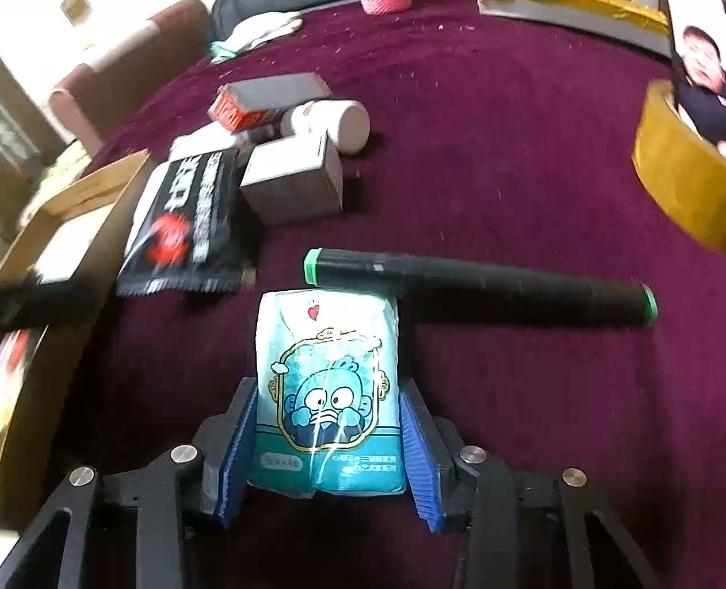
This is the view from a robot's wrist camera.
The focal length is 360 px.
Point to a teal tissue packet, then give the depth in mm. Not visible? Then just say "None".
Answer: (328,388), 111mm
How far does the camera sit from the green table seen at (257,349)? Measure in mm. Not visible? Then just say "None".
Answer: None
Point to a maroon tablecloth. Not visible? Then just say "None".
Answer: (503,158)
